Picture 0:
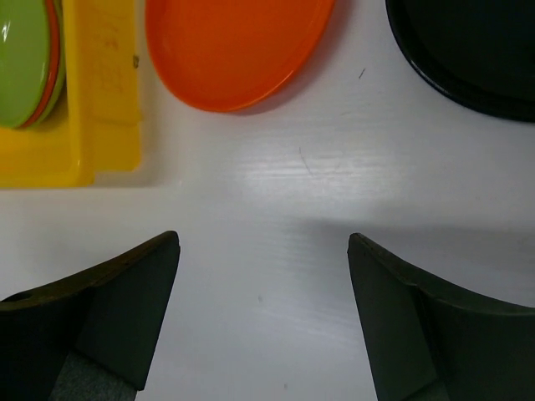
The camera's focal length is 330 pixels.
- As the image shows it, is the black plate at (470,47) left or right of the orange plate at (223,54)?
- right
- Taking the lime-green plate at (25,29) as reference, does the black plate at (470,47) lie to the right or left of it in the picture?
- right
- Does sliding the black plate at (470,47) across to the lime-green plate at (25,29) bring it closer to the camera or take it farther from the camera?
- farther
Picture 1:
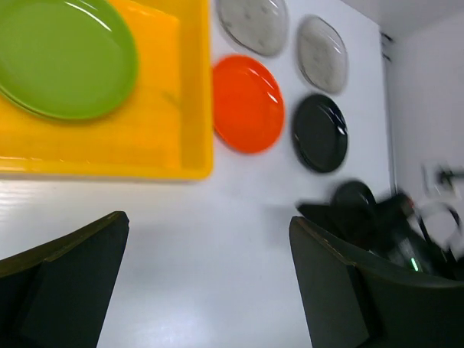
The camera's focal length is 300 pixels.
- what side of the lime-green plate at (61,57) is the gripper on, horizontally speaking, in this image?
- right
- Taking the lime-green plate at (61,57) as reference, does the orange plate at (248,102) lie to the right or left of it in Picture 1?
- right
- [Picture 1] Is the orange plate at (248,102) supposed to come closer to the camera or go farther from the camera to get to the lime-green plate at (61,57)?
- closer
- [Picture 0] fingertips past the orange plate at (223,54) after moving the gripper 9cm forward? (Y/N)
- N
